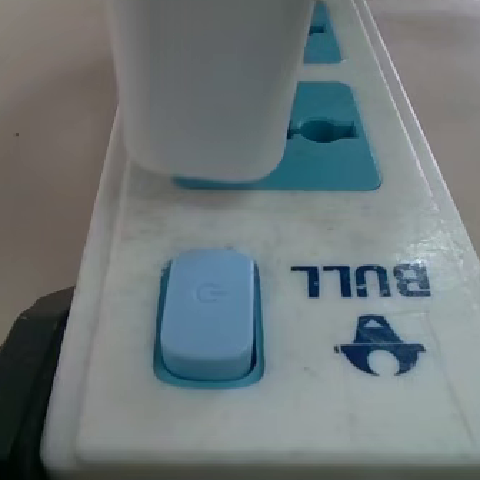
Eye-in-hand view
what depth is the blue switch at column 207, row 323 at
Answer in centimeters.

About 6.8 centimeters

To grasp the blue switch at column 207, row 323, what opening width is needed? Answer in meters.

About 0.011 meters

